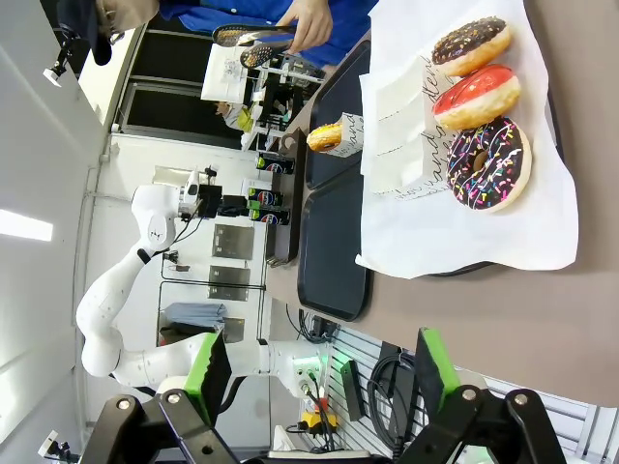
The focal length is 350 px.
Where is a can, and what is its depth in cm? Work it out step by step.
Location: (265, 197)
Opposite edges: (248, 194), (282, 200)
Span in pixels = √((282 - 248)² + (200 - 194)²) = 35 px
Physical span ≈ 11.1 cm
Distance = focal length × physical span / span in pixels = 350 × 11.1 / 35 = 111.0 cm
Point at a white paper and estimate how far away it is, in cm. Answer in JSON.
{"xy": [430, 234], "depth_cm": 39.2}
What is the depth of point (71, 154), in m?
2.796
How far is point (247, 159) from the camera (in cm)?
424.3
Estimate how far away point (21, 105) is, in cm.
181.2
